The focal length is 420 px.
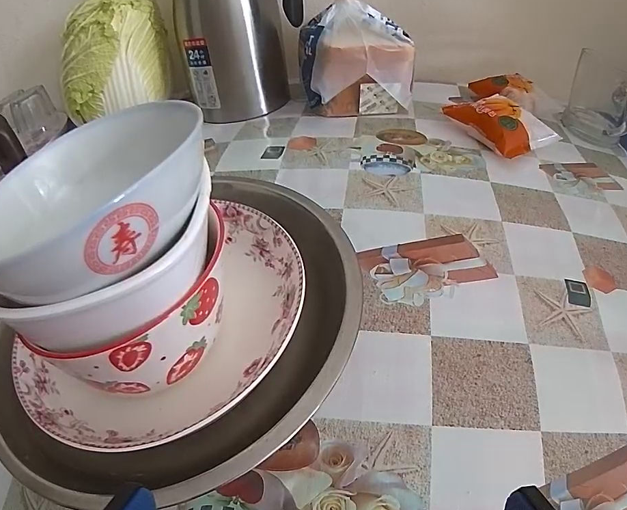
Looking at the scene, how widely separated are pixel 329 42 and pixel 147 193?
367 mm

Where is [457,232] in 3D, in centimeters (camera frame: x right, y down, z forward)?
(11.4, -2.1, 32.4)

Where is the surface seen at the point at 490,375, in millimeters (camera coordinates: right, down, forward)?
(108, 69, 231)

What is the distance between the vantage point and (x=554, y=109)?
48.0 cm

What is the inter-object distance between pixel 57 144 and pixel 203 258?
0.108 m

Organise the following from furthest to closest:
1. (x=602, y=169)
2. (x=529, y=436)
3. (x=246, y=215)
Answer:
(x=602, y=169)
(x=246, y=215)
(x=529, y=436)

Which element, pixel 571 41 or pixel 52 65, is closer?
pixel 571 41

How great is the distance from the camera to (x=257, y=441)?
153mm

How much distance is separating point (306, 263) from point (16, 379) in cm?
17.9

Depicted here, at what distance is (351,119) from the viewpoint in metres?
0.480

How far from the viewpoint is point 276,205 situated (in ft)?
0.911

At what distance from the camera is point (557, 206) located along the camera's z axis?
349 mm

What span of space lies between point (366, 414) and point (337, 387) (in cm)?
2.4

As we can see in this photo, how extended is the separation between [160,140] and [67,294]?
0.293 feet

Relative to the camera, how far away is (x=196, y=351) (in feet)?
0.623

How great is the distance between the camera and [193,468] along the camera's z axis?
0.150 meters

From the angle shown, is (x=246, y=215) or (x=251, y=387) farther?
(x=246, y=215)

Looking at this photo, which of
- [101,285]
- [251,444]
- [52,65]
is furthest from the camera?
[52,65]

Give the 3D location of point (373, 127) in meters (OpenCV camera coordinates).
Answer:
(0.066, -0.147, 0.459)

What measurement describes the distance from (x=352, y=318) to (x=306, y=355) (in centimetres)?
2.9

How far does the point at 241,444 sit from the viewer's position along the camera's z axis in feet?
0.514

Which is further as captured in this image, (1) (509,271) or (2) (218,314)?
(1) (509,271)

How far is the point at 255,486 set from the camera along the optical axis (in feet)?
0.631
